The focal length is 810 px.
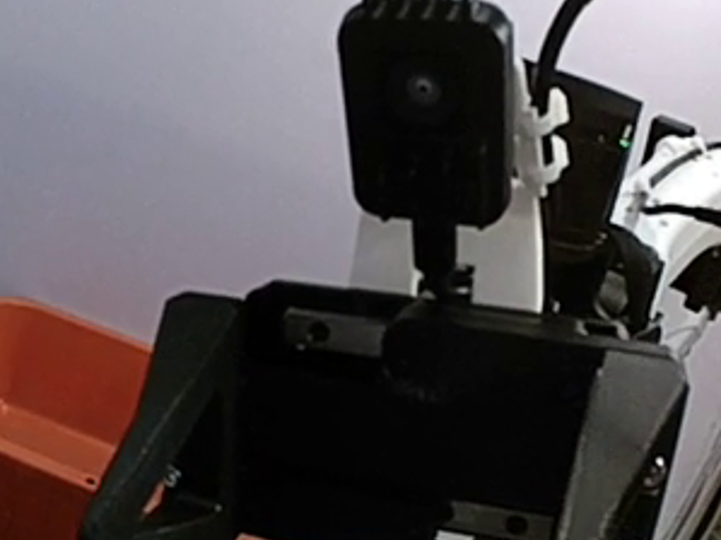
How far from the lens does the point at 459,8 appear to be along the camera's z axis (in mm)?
160

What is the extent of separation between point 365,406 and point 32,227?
0.615 metres

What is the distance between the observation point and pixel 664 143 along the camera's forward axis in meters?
0.481

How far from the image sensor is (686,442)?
0.779 metres

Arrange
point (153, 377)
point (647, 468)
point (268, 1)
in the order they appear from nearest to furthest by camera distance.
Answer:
point (647, 468) → point (153, 377) → point (268, 1)

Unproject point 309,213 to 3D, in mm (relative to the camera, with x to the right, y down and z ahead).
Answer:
(-46, -51, 734)

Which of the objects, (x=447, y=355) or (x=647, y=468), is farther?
(x=447, y=355)

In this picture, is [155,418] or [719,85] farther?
[719,85]

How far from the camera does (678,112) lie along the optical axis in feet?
2.352

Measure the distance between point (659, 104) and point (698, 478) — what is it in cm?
38.0

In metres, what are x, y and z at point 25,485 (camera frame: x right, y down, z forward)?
(-0.215, 0.141, 0.482)

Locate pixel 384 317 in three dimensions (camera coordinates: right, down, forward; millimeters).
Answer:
(6, 12, 202)

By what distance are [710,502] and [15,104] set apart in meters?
0.801

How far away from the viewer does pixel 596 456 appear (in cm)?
14.7

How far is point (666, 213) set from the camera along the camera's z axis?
15.34 inches

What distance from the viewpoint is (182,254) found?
738mm

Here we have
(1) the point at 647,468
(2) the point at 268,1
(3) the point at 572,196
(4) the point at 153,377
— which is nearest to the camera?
(1) the point at 647,468

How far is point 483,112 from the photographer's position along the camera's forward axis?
17.1cm

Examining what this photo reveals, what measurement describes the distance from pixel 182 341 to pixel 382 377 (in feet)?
0.166

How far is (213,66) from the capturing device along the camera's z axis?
0.705m

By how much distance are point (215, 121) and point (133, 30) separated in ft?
0.376

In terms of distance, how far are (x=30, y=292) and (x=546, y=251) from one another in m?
0.618

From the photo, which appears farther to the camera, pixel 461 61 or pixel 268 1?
pixel 268 1
